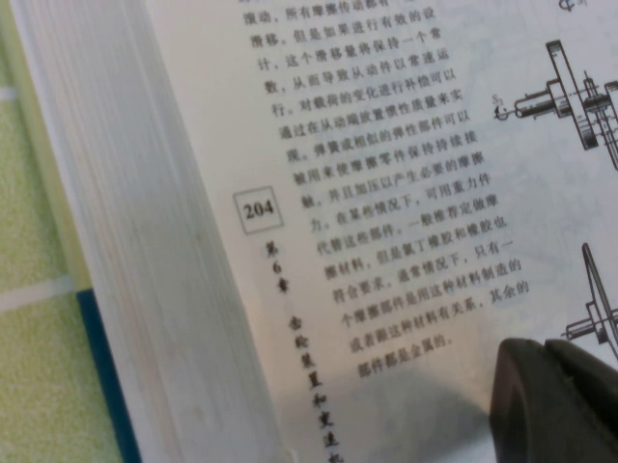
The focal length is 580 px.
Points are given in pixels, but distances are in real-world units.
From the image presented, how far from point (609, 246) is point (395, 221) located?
51mm

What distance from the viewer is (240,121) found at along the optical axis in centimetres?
11.6

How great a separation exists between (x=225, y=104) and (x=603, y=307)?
0.09 metres

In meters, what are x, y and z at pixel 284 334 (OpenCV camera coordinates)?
(-0.004, 0.018, 0.112)

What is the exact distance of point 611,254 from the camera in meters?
0.13

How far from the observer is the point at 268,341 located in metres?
0.11

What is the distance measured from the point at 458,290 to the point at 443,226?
0.046 feet

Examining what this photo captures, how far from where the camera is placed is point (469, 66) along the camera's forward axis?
13.2 centimetres

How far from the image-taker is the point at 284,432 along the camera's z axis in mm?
109

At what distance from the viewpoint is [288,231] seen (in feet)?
0.38

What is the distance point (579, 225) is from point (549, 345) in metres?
0.04

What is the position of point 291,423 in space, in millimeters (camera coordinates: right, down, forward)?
(-3, 35, 110)

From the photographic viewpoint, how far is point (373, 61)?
0.414 feet

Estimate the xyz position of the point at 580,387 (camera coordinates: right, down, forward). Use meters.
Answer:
(0.043, 0.023, 0.091)

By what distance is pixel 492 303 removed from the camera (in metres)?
0.12

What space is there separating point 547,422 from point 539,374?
15mm

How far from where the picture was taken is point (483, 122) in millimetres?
130
